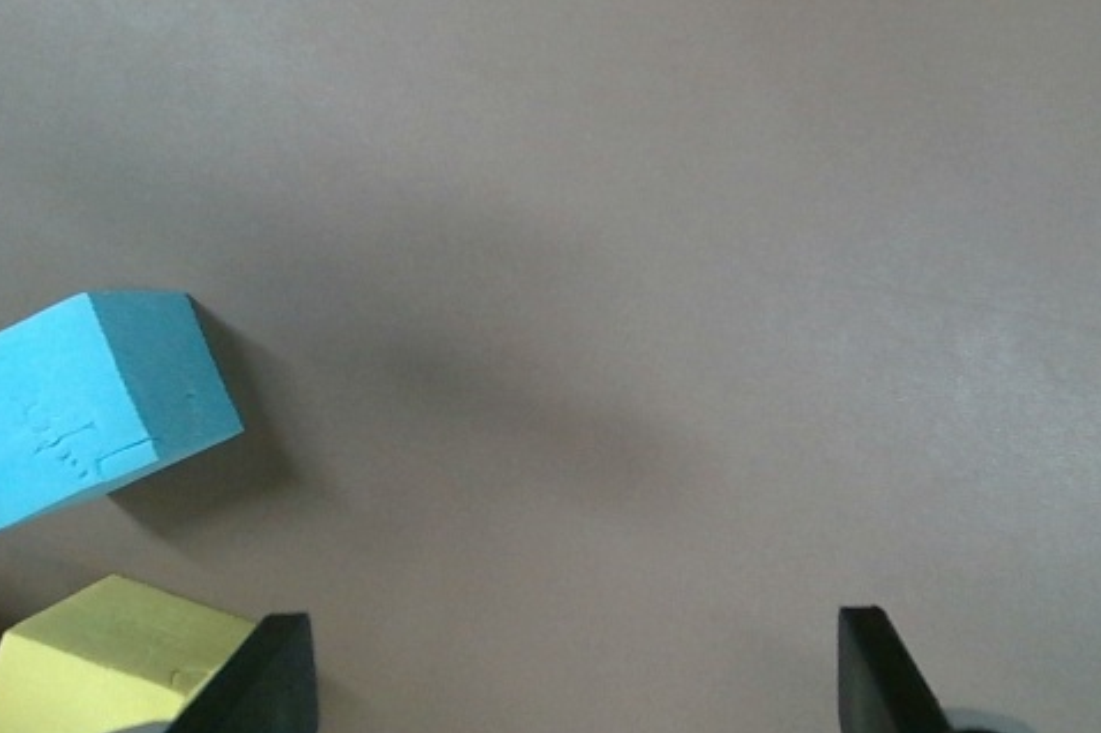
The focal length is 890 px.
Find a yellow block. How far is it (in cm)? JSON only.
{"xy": [120, 651], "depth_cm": 29.3}
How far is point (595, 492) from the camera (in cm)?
33.5
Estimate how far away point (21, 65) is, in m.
0.342
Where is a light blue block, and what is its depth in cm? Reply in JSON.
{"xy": [102, 390], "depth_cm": 28.2}
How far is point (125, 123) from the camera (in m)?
0.341
